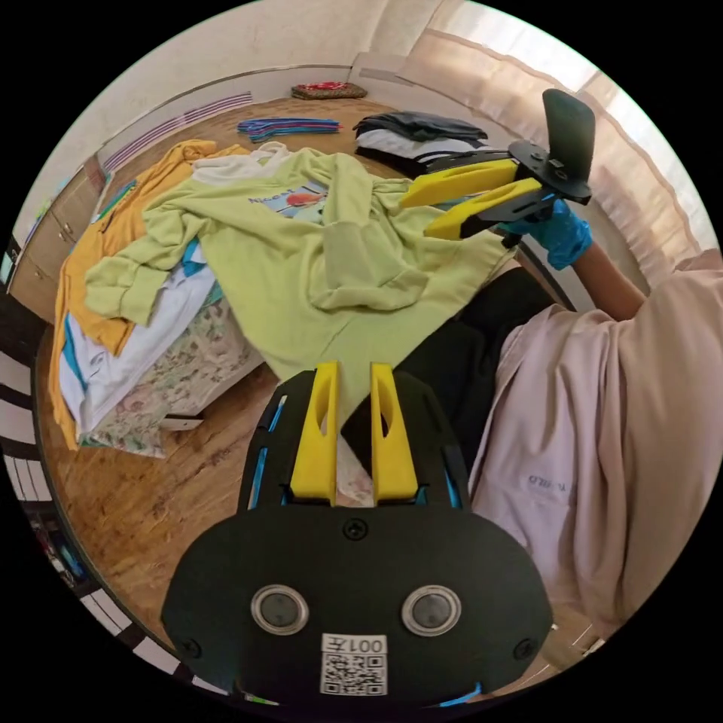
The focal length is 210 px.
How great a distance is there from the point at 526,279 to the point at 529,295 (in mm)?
43

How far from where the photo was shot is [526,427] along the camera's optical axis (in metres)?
0.148

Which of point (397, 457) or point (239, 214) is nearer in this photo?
point (397, 457)

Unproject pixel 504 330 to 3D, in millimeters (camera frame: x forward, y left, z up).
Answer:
(248, -188, 47)

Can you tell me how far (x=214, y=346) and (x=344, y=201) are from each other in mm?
403

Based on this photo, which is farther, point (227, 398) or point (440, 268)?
point (227, 398)

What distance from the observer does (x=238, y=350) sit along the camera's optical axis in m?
0.485

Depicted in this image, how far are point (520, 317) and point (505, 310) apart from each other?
0.084 feet

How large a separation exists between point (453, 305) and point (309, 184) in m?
0.441

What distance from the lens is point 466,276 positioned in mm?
306

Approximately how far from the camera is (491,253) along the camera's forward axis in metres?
0.308

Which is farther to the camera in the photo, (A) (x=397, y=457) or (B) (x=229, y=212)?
(B) (x=229, y=212)

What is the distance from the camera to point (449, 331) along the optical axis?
245 mm

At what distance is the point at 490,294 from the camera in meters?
0.291

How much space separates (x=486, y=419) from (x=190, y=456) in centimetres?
111.4

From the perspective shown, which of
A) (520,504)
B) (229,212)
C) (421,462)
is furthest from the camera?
(229,212)

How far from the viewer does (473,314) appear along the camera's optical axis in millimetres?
299

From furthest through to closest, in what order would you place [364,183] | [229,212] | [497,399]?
[364,183], [229,212], [497,399]

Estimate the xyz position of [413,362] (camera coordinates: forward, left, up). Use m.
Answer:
(0.221, -0.051, 0.003)

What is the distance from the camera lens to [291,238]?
0.303 meters

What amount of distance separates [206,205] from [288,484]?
0.493m

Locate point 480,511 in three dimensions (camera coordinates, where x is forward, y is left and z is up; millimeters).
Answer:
(158, -113, -142)

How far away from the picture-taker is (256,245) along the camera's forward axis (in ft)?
0.949
